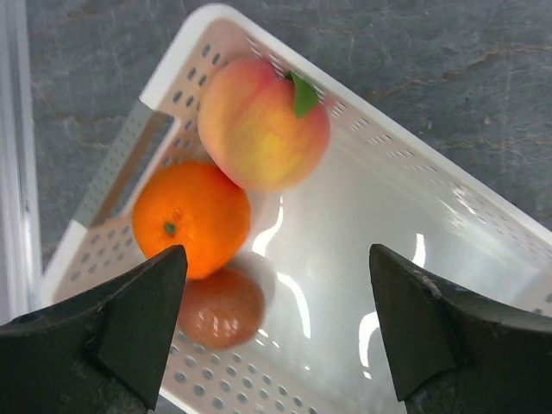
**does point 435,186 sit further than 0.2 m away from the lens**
Yes

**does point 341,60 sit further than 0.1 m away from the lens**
Yes

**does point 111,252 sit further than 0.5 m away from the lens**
No

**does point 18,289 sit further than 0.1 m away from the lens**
Yes

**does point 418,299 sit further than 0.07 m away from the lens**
Yes

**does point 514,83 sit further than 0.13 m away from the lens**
Yes

